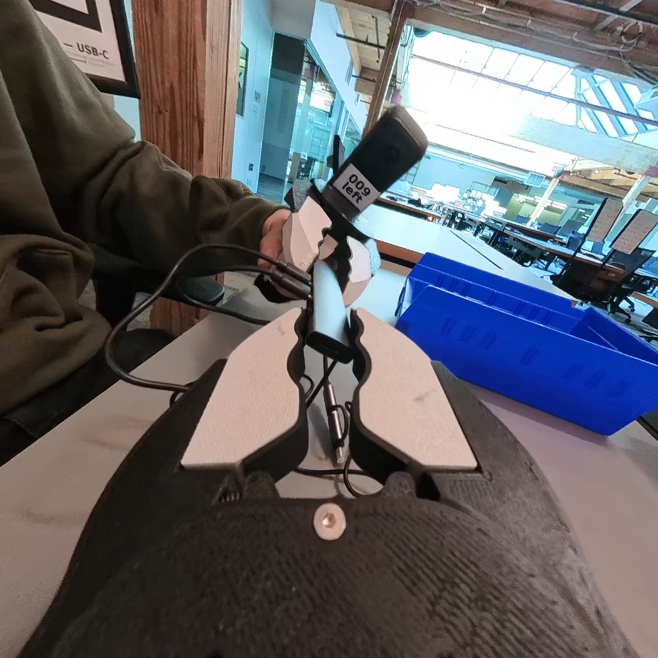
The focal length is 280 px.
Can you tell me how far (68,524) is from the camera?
0.140 meters

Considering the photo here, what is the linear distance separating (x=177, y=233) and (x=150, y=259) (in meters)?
0.053

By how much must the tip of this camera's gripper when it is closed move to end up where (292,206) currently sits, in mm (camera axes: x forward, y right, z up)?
(49, -26, 78)

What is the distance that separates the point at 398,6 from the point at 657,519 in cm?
589.7

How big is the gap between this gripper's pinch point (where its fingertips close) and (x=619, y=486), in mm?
341

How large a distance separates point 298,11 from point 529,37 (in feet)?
10.654

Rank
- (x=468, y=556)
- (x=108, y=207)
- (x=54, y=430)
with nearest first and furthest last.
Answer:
(x=468, y=556) → (x=54, y=430) → (x=108, y=207)

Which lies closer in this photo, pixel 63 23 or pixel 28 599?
pixel 28 599

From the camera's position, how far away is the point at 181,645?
0.038 metres

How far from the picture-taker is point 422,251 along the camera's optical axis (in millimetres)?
811

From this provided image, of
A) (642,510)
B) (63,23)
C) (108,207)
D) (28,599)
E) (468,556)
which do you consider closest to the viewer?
(468,556)

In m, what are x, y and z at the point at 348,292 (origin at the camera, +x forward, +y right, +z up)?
(0.181, 0.013, 0.024)

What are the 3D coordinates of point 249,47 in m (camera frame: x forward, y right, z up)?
(3.837, -1.107, 3.917)

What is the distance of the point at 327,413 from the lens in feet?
0.765

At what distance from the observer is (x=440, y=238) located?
47.56 inches

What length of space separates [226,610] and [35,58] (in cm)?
41.0

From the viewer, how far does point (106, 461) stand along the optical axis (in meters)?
0.169

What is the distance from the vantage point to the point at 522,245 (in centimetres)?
324.8

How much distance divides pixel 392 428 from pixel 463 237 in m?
1.628

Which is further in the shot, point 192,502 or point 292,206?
point 292,206

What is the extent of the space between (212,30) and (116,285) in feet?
2.092

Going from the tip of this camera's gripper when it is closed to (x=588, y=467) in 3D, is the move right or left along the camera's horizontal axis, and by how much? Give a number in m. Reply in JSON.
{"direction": "right", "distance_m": 0.258}

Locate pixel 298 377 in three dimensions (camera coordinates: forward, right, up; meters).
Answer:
(0.105, -0.012, -0.018)

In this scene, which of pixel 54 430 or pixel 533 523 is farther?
pixel 54 430

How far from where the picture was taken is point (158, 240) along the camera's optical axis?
1.132ft

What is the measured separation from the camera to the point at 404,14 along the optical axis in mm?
3871

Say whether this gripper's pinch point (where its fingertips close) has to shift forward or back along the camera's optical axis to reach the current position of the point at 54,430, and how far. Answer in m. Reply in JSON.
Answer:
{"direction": "forward", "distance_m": 0.030}
